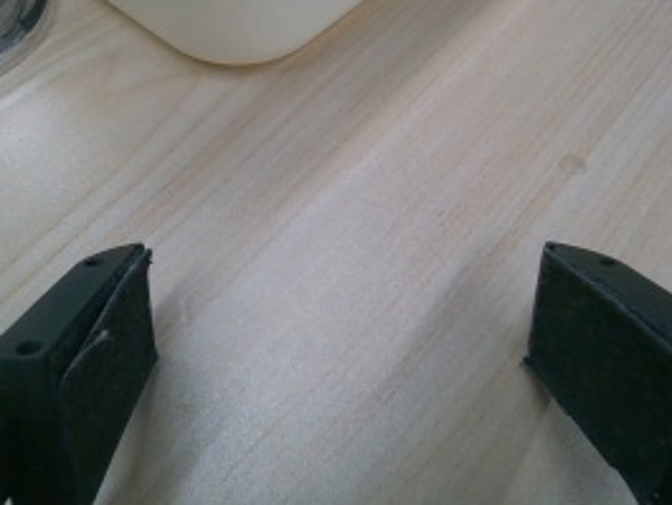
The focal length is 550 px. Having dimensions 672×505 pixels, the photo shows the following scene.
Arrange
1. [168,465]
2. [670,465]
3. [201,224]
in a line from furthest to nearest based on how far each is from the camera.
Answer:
[201,224]
[168,465]
[670,465]

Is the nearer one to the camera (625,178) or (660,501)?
(660,501)

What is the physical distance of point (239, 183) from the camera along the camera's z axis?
0.403 feet

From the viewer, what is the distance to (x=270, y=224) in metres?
0.118

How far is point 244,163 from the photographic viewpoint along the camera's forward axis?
0.126 m

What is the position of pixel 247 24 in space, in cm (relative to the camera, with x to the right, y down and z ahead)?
(-2.1, -5.3, 12.6)

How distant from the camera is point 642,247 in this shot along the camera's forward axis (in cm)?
12.4

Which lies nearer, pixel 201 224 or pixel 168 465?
pixel 168 465

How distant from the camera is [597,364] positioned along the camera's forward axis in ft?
0.244

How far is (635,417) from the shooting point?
0.068 metres

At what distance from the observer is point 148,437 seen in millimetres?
96

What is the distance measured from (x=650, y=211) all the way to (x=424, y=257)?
0.176ft

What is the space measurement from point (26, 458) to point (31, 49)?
117 millimetres

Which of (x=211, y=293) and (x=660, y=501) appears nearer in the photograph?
(x=660, y=501)

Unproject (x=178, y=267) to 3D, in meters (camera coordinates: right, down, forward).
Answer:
(-0.033, 0.003, 0.112)

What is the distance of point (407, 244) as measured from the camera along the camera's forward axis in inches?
4.69

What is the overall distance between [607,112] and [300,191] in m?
0.081

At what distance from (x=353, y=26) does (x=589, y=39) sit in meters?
0.065

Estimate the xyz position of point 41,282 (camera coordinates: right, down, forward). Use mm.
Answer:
(-60, 6, 108)

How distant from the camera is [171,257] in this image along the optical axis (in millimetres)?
113

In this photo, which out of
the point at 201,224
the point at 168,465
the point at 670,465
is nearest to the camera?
the point at 670,465

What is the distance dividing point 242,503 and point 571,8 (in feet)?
0.511

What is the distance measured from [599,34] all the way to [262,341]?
0.418ft
